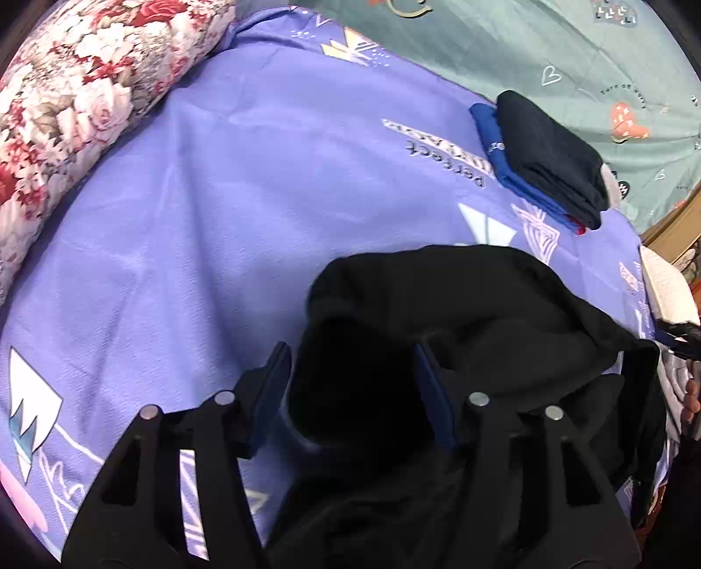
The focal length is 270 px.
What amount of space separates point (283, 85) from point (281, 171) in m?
0.144

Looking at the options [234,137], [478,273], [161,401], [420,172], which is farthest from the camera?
[420,172]

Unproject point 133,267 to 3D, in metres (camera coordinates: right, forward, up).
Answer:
(-0.152, 0.144, 0.008)

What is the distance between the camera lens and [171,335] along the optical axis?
0.134m

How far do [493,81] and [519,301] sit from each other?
1.472ft

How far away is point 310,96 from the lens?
25.0 cm

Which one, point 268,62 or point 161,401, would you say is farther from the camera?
point 268,62

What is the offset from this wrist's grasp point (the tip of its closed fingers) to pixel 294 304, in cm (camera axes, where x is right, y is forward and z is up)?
(-3.5, 3.5, 1.9)

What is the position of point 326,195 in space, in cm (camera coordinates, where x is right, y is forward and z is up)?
(-1.9, 20.9, 6.6)

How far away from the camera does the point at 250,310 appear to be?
0.156 m

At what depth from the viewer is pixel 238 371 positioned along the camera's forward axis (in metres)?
0.136

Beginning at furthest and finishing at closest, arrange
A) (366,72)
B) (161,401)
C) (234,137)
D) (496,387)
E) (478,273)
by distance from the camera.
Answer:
1. (366,72)
2. (234,137)
3. (478,273)
4. (496,387)
5. (161,401)

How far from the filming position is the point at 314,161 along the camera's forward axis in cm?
21.9

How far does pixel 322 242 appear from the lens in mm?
191

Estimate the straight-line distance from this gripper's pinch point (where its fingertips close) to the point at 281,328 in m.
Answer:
0.049

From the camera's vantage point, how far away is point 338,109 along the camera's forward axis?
0.252 m

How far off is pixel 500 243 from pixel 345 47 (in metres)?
0.380

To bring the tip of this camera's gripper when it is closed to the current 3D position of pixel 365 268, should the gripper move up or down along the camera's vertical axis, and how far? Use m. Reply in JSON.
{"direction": "up", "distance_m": 0.041}

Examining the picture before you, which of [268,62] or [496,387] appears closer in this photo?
[496,387]

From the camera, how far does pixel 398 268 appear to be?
17.5 cm

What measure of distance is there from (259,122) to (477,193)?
0.796 ft

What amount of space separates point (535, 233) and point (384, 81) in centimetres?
29.1

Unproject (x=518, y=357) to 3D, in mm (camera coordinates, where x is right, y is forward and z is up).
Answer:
(117, 155, -55)

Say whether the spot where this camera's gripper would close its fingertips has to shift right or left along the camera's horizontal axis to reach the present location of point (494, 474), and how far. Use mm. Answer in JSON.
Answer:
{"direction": "right", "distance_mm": 34}

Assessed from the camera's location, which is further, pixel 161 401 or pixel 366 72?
pixel 366 72

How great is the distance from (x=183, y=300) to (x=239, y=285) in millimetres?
38

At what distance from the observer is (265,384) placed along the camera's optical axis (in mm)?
85
